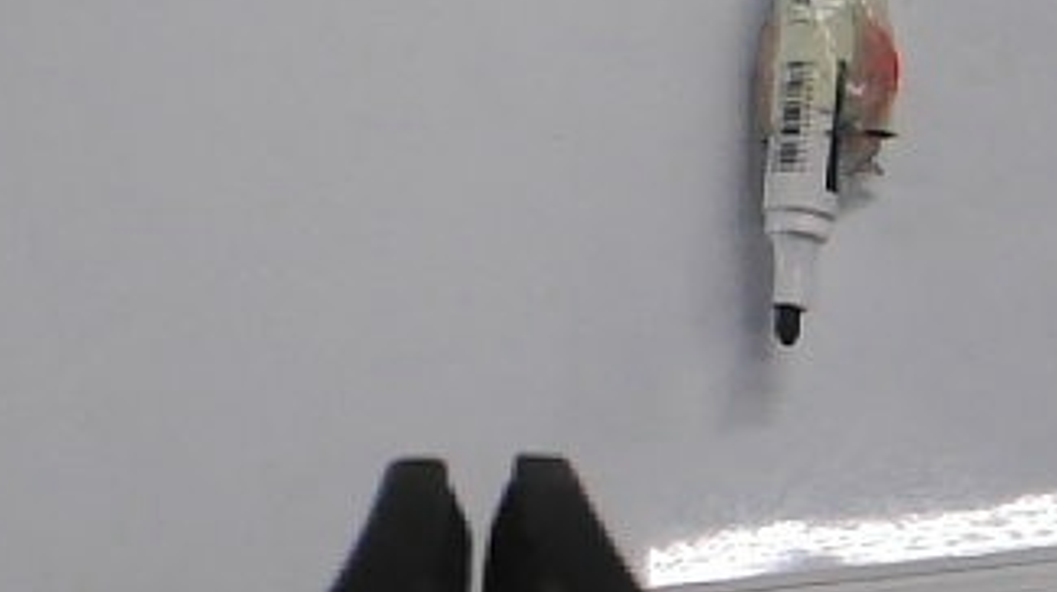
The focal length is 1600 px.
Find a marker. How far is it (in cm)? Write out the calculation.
Position in the image: (817, 21)
Edges: (770, 27), (867, 34)
Size in the image = sqrt((867 - 770)**2 + (34 - 27)**2) = 97 px
Actual size ~ 2.0 cm
Depth = focal length * actual size / size in the image = 1600 * 2.0 / 97 = 33.0 cm
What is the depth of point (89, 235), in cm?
33.8
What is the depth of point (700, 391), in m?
0.326
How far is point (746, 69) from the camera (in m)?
0.348
